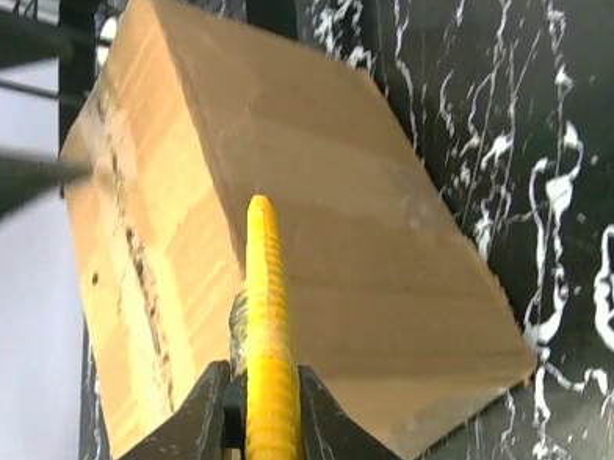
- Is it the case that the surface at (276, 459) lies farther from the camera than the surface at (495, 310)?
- no
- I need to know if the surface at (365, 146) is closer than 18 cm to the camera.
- no
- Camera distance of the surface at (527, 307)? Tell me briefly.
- From the lens, the surface at (527, 307) is about 33.6 cm away.
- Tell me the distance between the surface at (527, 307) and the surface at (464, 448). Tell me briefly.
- Measured point to point, the surface at (527, 307) and the surface at (464, 448) are 9.0 cm apart.
